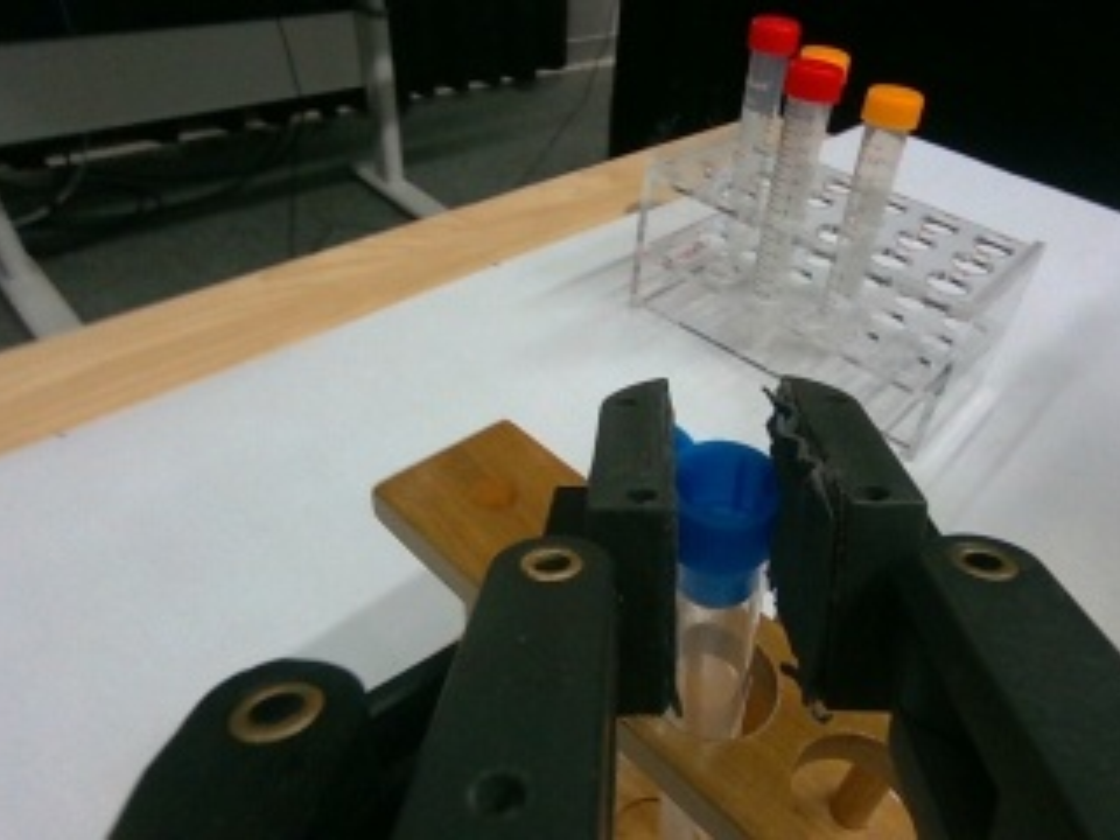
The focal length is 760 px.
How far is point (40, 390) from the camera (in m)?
0.315
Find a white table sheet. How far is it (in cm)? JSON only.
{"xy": [159, 551], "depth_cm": 23.7}
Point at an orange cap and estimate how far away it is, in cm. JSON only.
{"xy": [894, 103], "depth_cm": 28.3}
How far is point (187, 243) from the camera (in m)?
1.564
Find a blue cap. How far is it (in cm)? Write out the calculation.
Location: (726, 470)
Edge pixels: (726, 442), (726, 603)
Size in the image = 603 − 442 = 161 px
Real size ≈ 2.0 cm
Depth = focal length × real size / size in the image = 760 × 2.0 / 161 = 9.4 cm
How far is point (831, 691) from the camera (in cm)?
8.0
